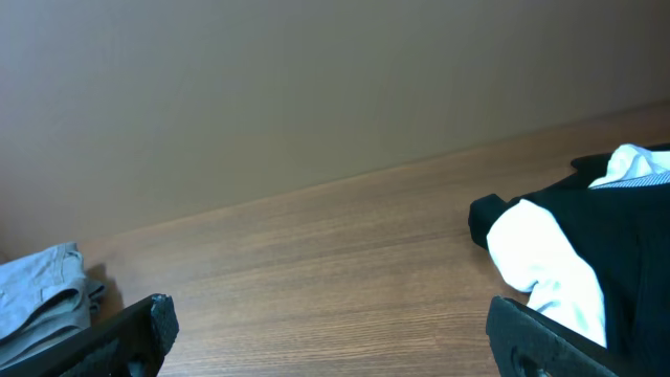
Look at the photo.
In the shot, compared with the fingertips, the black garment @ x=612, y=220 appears higher.
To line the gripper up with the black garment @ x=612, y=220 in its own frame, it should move 27 centimetres to the right and 9 centimetres down.
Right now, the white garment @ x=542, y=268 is 26 centimetres from the gripper tips.
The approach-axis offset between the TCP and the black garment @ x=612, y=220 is 21 centimetres.
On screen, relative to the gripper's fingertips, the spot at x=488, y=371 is lower.
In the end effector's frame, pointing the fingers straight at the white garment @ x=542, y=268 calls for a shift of 18 centimetres to the right and 11 centimetres down.
